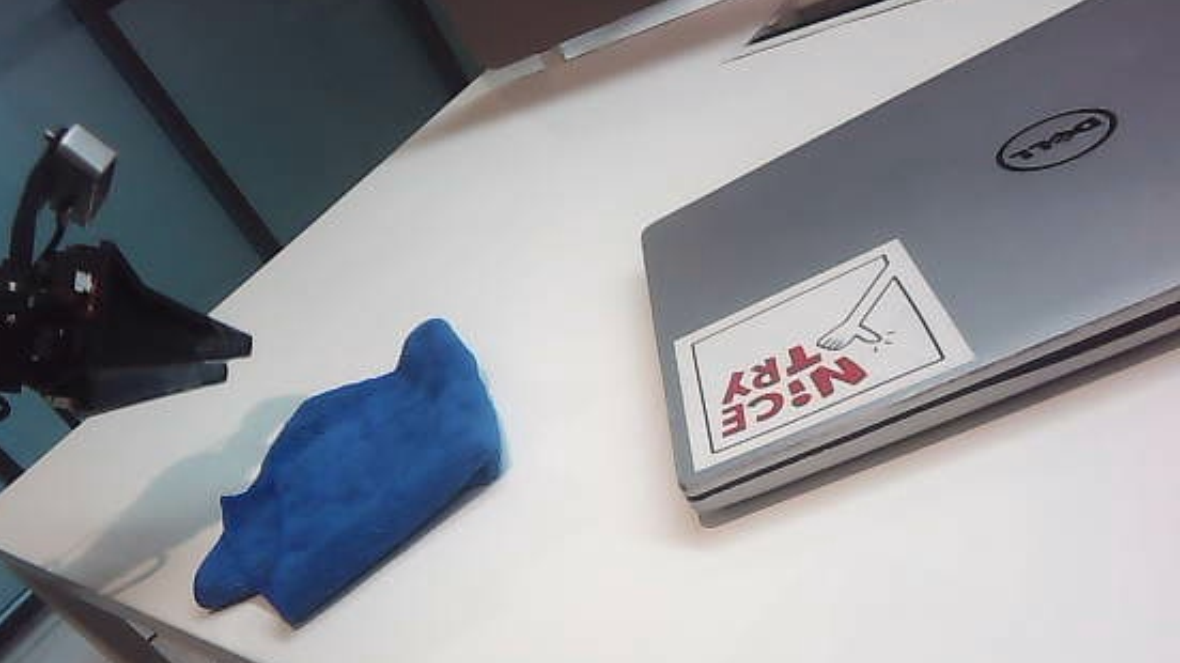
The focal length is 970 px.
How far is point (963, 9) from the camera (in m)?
0.564
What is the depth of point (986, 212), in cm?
35.1
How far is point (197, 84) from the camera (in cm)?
313.2
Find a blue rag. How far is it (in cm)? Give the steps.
Location: (370, 456)
Opposite edges: (195, 592), (480, 380)
Apparent span = √((480 - 195)² + (592 - 380)²) = 355 px
Actual span ≈ 17.4 cm
Distance = focal length · actual span / apparent span = 970 · 17.4 / 355 = 47.5 cm
